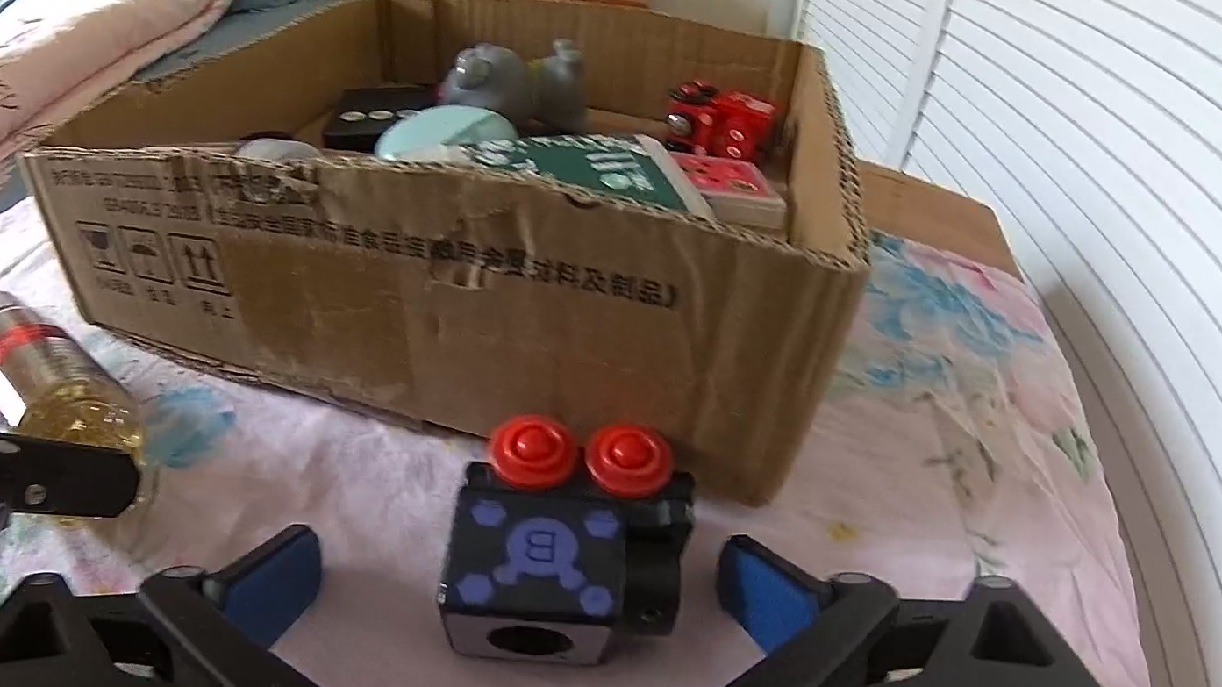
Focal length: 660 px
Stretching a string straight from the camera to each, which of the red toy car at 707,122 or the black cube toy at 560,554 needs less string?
the black cube toy

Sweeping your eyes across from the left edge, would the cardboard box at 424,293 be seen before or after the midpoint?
before

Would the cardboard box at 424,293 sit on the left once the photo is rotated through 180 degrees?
no

